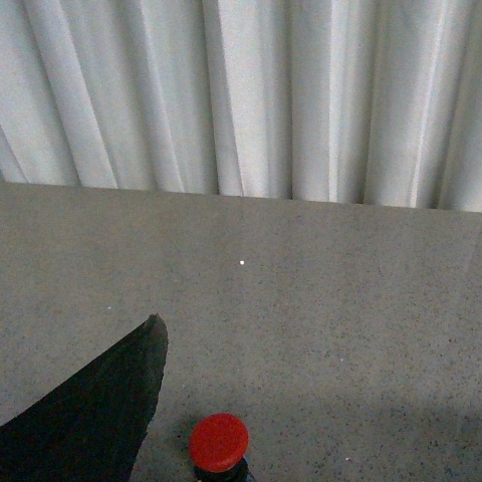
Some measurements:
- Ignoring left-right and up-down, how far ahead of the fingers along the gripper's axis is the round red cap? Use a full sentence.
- Only counting the approach direction, the round red cap is forward of the fingertip plane by 3.1 inches.
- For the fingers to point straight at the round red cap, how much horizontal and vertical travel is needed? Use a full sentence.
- In the plane normal to the approach direction, the tool must move to align with the round red cap by 2.1 inches left and 6.5 inches down.
